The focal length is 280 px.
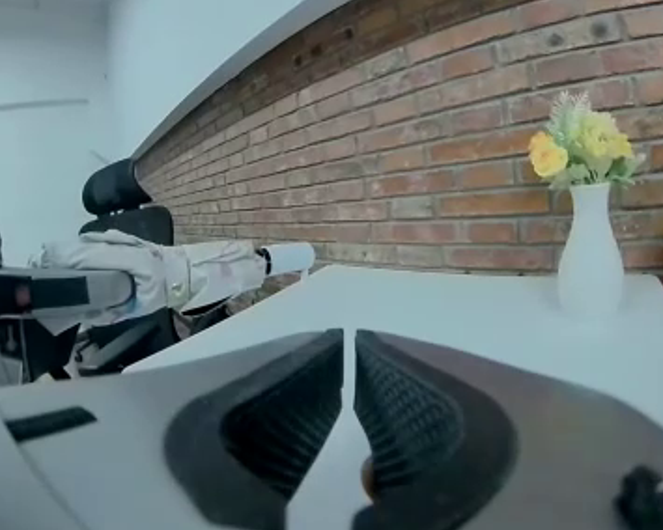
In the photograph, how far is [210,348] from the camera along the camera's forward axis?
54.3 cm

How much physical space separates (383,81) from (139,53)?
166.4 cm

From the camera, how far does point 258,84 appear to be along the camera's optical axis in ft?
2.742

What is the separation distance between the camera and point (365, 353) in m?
0.107

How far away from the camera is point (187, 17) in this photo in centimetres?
77.1

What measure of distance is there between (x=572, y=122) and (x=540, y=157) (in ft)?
0.210

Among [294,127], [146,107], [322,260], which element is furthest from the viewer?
[146,107]

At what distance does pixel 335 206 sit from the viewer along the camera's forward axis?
79.9cm

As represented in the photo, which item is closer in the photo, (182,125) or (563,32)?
(563,32)

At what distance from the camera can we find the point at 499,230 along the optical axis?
0.530 meters

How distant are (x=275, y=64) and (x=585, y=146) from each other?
0.875 meters

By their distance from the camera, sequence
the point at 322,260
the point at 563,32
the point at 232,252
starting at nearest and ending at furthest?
1. the point at 232,252
2. the point at 563,32
3. the point at 322,260

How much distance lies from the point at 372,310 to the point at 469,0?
669mm

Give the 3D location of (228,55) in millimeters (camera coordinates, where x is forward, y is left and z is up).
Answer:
(681, 330, 622)

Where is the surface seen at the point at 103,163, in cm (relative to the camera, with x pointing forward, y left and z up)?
(217.2, 219.3, 83.9)

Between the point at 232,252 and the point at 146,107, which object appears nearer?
the point at 232,252

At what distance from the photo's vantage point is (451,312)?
49.7 cm

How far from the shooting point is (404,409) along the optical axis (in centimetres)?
8.7

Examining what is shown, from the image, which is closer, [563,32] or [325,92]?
[563,32]

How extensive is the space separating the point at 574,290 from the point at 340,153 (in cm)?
61.3

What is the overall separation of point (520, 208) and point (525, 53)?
0.304 m

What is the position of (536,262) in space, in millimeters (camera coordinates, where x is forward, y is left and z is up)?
(502, -415, -13)

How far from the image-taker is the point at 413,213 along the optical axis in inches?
25.45
